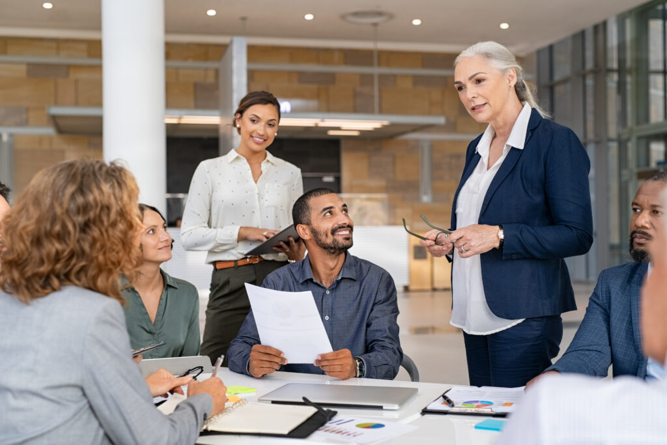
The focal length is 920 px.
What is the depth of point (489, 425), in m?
2.069
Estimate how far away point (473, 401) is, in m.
2.313
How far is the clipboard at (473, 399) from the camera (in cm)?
233.5
